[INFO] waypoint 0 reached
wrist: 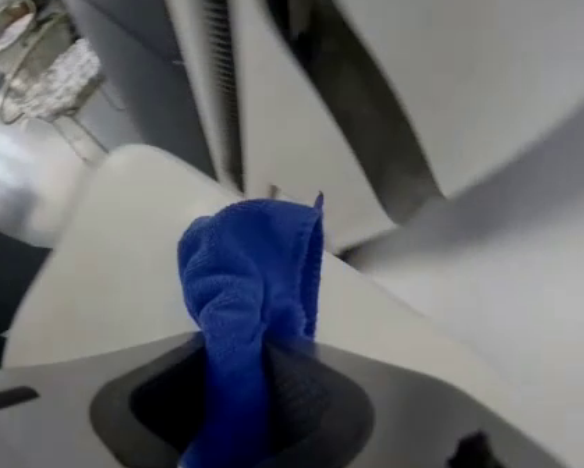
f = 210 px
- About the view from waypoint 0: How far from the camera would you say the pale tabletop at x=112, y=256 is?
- About 4.3 in.
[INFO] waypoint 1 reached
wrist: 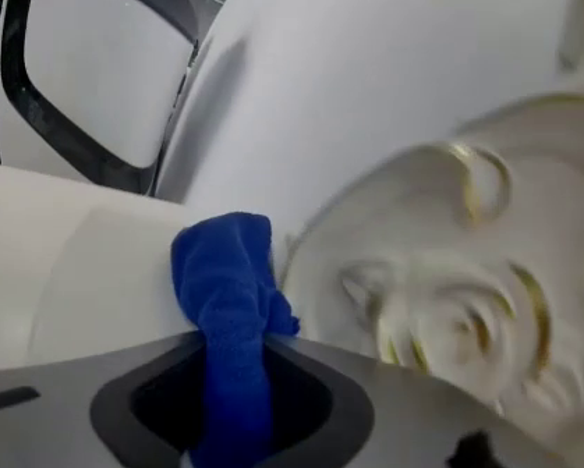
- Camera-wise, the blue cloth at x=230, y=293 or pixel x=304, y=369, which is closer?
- Pixel x=304, y=369.
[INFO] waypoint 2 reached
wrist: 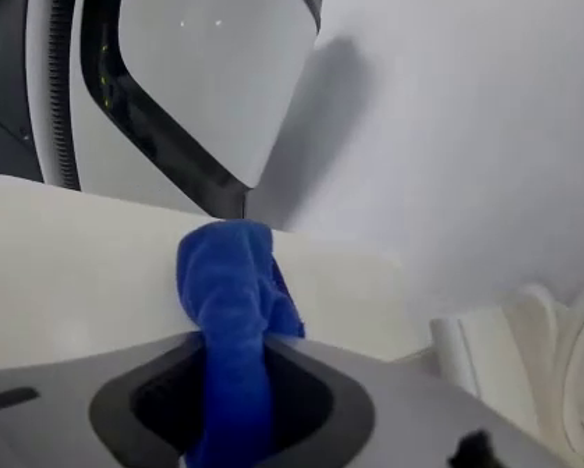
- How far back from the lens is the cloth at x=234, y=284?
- About 4.0 in.
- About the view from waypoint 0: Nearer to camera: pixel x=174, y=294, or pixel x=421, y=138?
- Pixel x=174, y=294.
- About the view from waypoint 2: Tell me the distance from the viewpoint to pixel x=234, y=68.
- About 8.3 in.
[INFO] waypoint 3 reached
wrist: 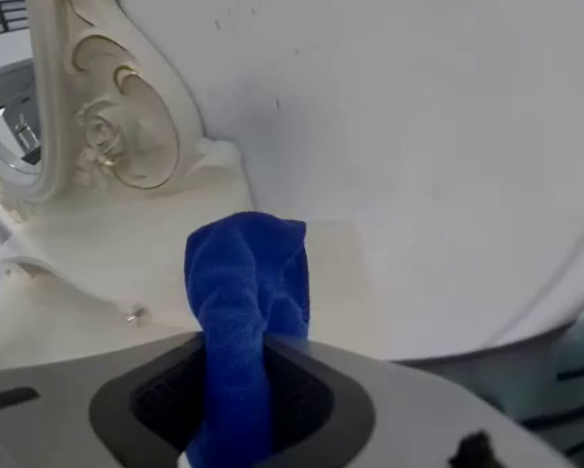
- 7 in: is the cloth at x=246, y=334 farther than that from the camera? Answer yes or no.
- No.
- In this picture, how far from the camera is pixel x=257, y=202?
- About 10.1 in.
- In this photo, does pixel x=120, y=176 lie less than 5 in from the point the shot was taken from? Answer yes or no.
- No.
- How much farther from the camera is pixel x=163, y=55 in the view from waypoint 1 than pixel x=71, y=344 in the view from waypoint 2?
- 7.1 in.
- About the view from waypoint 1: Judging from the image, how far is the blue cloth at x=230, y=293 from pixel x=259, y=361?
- About 1.4 in.
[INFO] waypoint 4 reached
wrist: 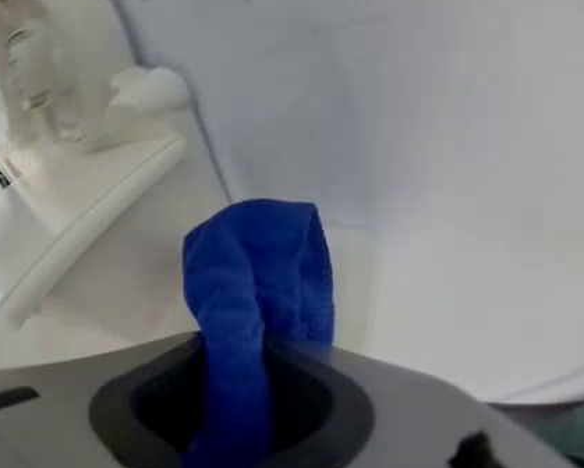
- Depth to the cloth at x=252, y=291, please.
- About 4.0 in.
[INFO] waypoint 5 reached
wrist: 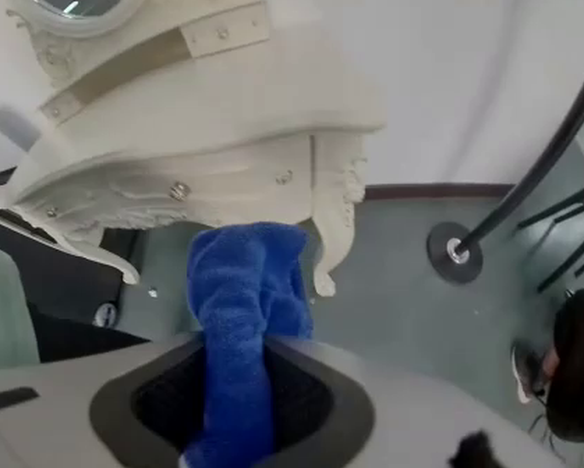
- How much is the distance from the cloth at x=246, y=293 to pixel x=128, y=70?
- About 26.2 in.
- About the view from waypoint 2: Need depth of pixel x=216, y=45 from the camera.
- About 7.1 in.
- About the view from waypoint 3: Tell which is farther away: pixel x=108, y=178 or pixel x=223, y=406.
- Pixel x=108, y=178.
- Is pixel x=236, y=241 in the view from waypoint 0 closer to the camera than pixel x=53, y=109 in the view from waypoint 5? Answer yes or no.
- Yes.
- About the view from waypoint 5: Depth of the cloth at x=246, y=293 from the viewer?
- About 3.9 in.
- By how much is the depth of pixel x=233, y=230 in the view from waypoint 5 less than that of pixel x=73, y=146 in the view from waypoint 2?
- 2.3 in.
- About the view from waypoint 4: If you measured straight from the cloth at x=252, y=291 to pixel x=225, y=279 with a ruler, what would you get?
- About 0.6 in.
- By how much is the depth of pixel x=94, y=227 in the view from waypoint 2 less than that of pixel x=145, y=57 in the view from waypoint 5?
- 9.3 in.
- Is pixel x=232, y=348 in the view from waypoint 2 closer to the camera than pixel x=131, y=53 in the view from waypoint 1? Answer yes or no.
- Yes.
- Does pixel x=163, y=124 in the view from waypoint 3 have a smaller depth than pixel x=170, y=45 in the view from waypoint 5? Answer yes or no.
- Yes.
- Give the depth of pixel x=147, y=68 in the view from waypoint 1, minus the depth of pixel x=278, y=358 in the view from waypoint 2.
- 5.9 in.
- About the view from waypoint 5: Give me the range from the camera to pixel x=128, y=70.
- About 14.2 in.
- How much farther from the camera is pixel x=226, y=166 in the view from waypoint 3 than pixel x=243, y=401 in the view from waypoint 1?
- 5.1 in.
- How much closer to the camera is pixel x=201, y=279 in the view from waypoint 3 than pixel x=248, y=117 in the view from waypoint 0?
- 5.1 in.
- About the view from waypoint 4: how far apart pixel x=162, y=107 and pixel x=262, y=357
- About 5.8 in.
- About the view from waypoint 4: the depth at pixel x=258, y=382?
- About 3.4 in.
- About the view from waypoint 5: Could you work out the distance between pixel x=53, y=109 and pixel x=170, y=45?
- About 16.9 in.
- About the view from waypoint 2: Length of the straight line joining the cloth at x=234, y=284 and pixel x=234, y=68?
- About 10.0 in.
